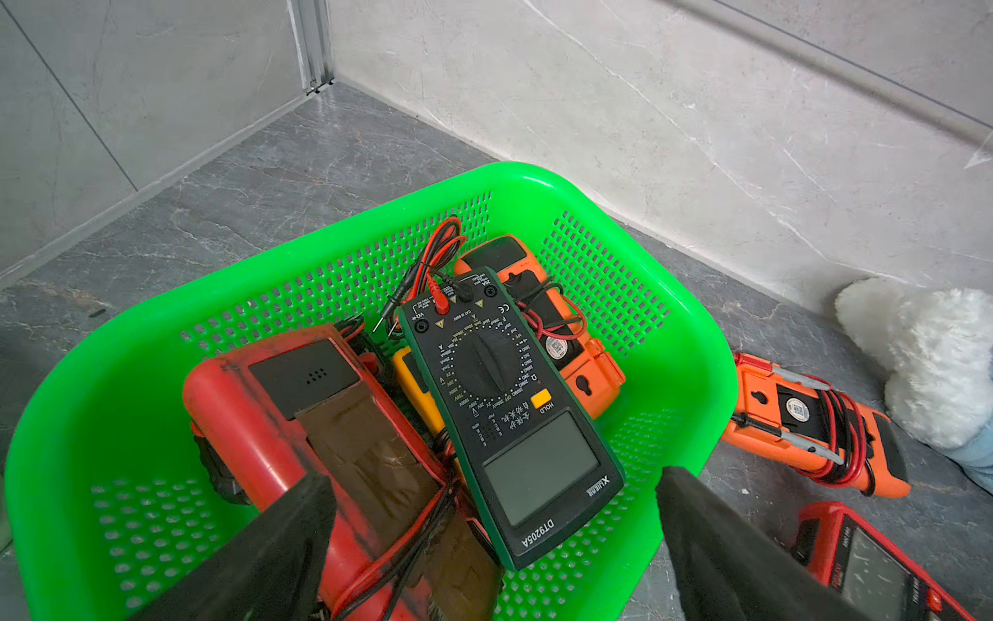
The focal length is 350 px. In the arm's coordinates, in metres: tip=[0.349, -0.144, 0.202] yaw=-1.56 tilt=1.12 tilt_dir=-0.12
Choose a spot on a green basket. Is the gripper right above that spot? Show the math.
Green basket: pixel (119, 514)
Where the gripper would land: (441, 529)
Offset right in the image ≈ -0.148 m
Offset up in the image ≈ 0.004 m
Image right, in the arm's axes = (cos(yaw), sin(yaw)) = (cos(-1.56), sin(-1.56)) = (0.011, -1.000)
Image up, in the arm's axes = (-sin(yaw), cos(yaw)) = (1.000, 0.011)
Move = offset right × image right + offset up × image up = -0.148 × (0.011, -1.000) + 0.004 × (1.000, 0.011) = (0.002, 0.148) m
New position = tip + move = (0.349, -0.144) + (0.002, 0.148) = (0.351, 0.004) m
Length of the move = √(0.002² + 0.148²) = 0.148 m
Lined up (within 0.02 m)? 0.148 ≥ 0.02, so no
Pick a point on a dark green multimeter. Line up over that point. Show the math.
Dark green multimeter: pixel (543, 471)
Where the gripper would land: (441, 529)
Offset right in the image ≈ 0.057 m
Offset up in the image ≈ 0.028 m
Image right, in the arm's axes = (cos(yaw), sin(yaw)) = (cos(-1.56), sin(-1.56)) = (0.011, -1.000)
Image up, in the arm's axes = (-sin(yaw), cos(yaw)) = (1.000, 0.011)
Move = offset right × image right + offset up × image up = 0.057 × (0.011, -1.000) + 0.028 × (1.000, 0.011) = (0.029, -0.057) m
New position = tip + move = (0.349, -0.144) + (0.029, -0.057) = (0.378, -0.201) m
Length of the move = √(0.029² + (-0.057)²) = 0.064 m
Lined up to begin with (within 0.02 m)? 0.064 ≥ 0.02, so no
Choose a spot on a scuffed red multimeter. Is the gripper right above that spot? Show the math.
Scuffed red multimeter: pixel (846, 552)
Where the gripper would land: (441, 529)
Offset right in the image ≈ 0.284 m
Offset up in the image ≈ -0.008 m
Image right, in the arm's axes = (cos(yaw), sin(yaw)) = (cos(-1.56), sin(-1.56)) = (0.011, -1.000)
Image up, in the arm's axes = (-sin(yaw), cos(yaw)) = (1.000, 0.011)
Move = offset right × image right + offset up × image up = 0.284 × (0.011, -1.000) + (-0.008) × (1.000, 0.011) = (-0.005, -0.284) m
New position = tip + move = (0.349, -0.144) + (-0.005, -0.284) = (0.344, -0.428) m
Length of the move = √((-0.005)² + (-0.284)²) = 0.284 m
Lined up (within 0.02 m)? 0.284 ≥ 0.02, so no
